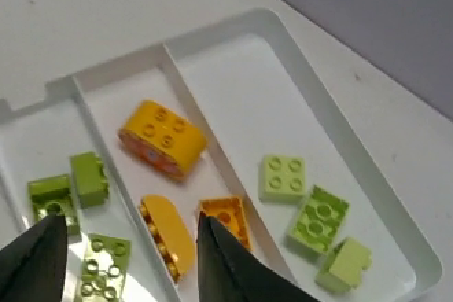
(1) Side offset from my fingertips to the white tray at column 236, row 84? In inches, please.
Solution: right by 3.0
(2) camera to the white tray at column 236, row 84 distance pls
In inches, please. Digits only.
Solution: 18.5
